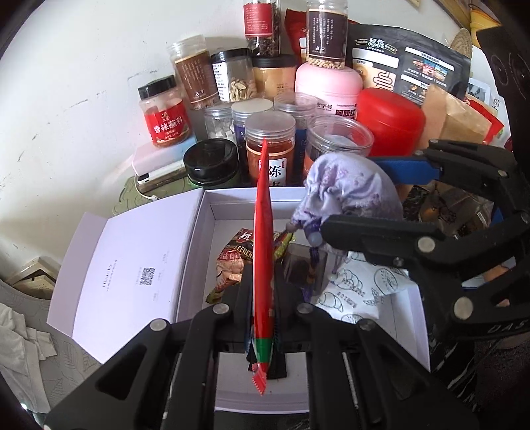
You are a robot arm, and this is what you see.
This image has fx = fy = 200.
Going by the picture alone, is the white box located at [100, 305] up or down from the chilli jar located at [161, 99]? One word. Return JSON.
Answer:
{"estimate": "down"}
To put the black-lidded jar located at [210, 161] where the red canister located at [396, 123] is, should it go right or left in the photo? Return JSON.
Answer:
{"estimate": "right"}
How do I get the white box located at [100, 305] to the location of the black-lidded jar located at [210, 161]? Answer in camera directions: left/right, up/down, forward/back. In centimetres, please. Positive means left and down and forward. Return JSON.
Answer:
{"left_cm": -14.0, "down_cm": -17.9, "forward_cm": 6.5}
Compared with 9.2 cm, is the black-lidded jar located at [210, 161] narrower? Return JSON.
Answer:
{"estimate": true}
